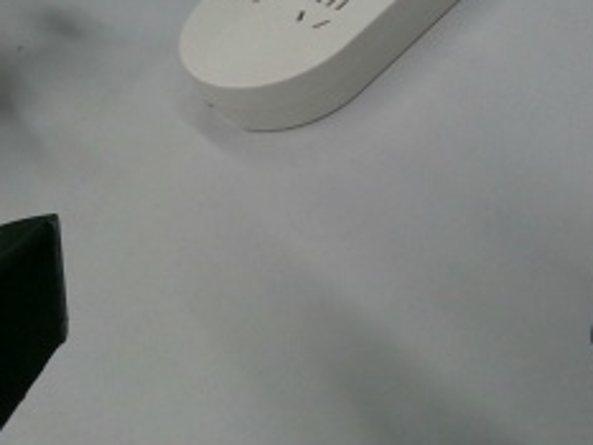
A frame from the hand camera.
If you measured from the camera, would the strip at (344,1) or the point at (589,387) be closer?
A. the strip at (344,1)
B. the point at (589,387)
B.
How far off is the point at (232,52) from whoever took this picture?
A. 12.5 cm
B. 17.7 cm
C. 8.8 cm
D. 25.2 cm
D.
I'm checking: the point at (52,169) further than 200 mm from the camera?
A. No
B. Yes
B.
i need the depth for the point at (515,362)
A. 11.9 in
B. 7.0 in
B.
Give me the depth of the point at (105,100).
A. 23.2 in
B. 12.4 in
B.
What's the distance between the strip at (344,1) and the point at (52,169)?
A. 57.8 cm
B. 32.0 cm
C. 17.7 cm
C.
